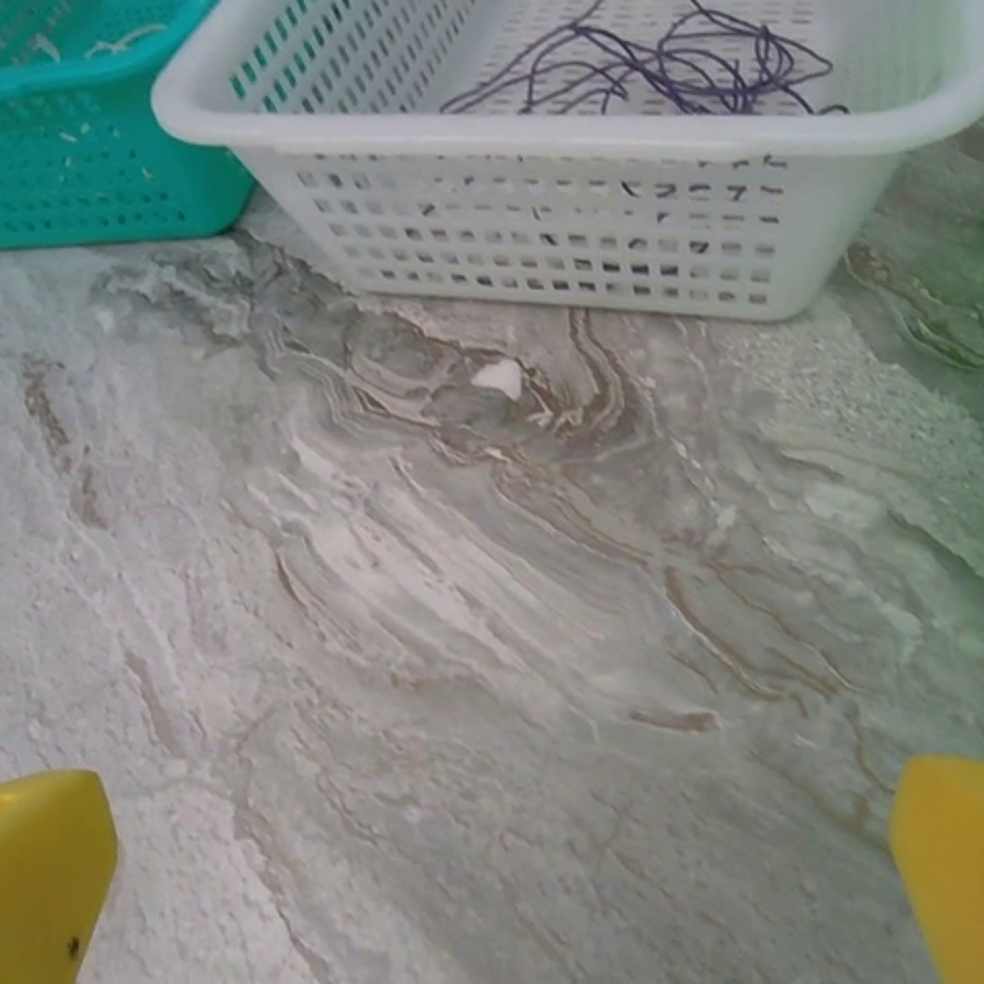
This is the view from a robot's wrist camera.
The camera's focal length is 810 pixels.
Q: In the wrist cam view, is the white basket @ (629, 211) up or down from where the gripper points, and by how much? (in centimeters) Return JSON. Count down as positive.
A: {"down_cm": -4.5}
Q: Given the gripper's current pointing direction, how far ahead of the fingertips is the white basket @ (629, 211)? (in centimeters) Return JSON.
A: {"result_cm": 20.2}
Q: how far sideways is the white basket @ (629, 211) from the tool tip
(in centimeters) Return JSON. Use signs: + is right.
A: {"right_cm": 4.3}
